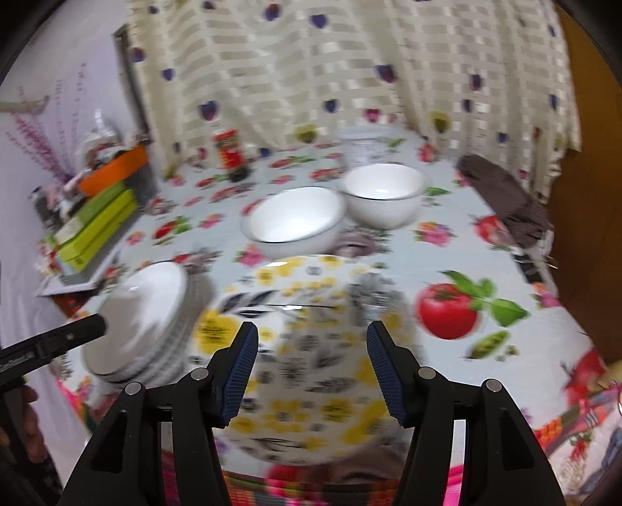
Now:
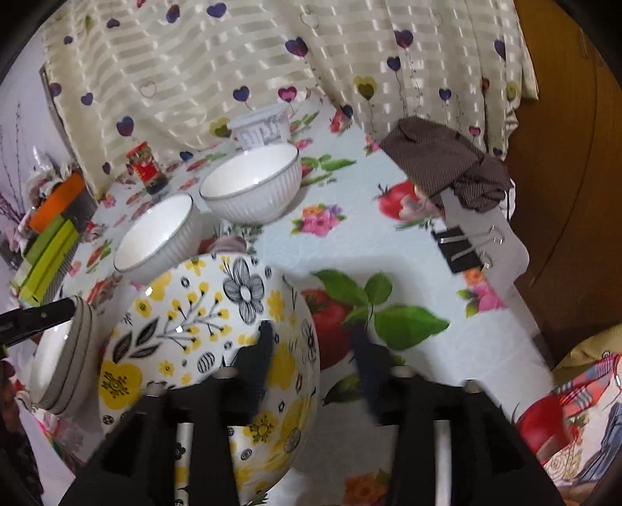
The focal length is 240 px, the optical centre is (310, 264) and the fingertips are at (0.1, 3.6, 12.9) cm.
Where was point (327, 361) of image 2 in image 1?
[458, 332]
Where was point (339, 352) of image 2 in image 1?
[466, 327]
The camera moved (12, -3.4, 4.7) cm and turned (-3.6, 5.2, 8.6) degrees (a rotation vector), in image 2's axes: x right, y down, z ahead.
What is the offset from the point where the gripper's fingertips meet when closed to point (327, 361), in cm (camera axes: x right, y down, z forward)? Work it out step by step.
In image 1: (458, 332)
Lens distortion: too large to triangulate
Depth: about 14.9 cm
Right of the camera: about 1.1 cm
Down from the camera: about 6.4 cm
From the fingertips = (right, down, depth) - fingertips = (1.1, 6.4, 14.9) - (0.1, 3.6, 12.9) = (1.0, 2.8, 2.0) cm
Would closing now pinch that exact spot? no
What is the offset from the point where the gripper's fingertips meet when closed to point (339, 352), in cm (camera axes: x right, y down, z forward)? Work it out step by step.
In image 1: (466, 327)
Lens distortion: too large to triangulate
Depth: about 15.1 cm
Right of the camera: about 2.0 cm
Down from the camera: about 5.8 cm
From the fingertips = (right, down, depth) - fingertips = (2.0, 5.8, 15.1) - (0.1, 3.6, 12.9) = (1.9, 2.2, 2.2) cm
Would closing now pinch that exact spot? no
